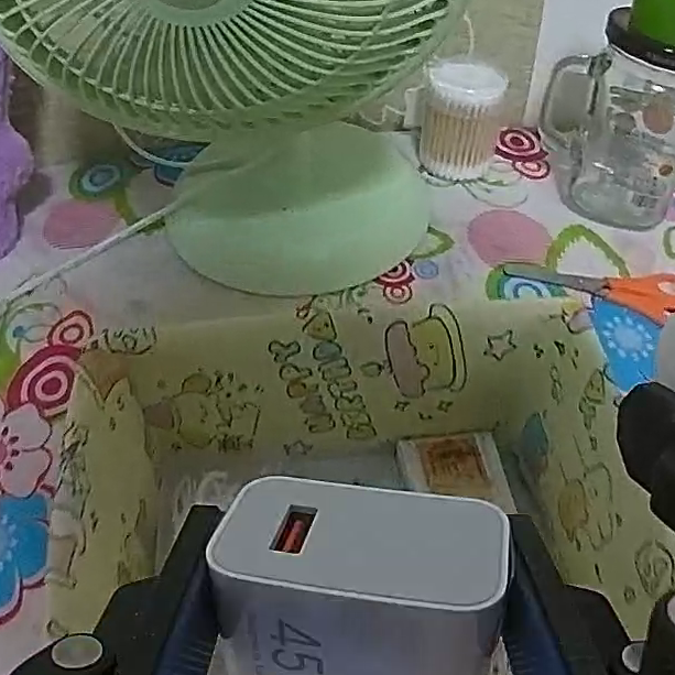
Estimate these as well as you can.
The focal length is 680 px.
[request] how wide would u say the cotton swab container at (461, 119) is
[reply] I'd put it at 55 millimetres.
